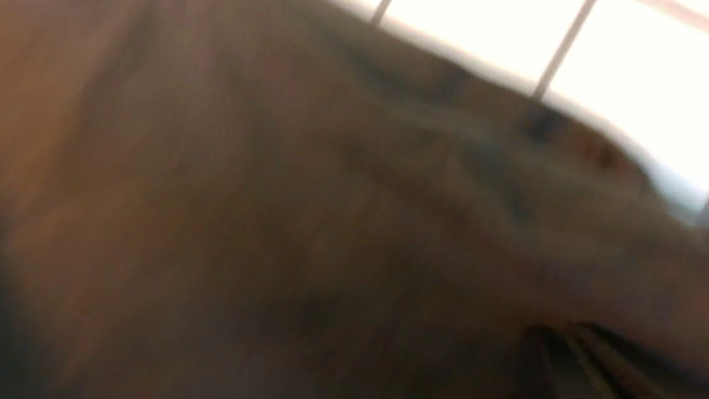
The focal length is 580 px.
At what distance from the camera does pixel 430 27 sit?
0.158 m

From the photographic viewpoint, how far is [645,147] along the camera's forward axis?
5.60 inches

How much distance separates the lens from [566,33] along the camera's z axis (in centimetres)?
14.9

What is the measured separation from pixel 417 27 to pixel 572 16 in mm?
39

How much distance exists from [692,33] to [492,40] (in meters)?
0.047

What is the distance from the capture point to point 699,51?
5.62 inches

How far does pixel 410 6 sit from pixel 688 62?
2.74 inches

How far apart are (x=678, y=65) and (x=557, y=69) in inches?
1.08

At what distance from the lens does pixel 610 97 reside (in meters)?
0.145

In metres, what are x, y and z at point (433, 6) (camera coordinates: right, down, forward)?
(0.021, -0.051, 0.158)

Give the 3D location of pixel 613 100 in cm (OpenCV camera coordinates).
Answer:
(6.3, -2.4, 14.5)

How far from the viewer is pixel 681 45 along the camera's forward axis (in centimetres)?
14.4

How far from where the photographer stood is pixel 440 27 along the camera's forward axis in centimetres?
15.7

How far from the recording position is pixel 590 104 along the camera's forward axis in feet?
0.479

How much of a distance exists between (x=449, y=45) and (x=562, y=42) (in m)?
0.028

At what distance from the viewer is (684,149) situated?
0.140 metres

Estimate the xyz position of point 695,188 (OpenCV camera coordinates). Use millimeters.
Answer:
(80, -3, 139)
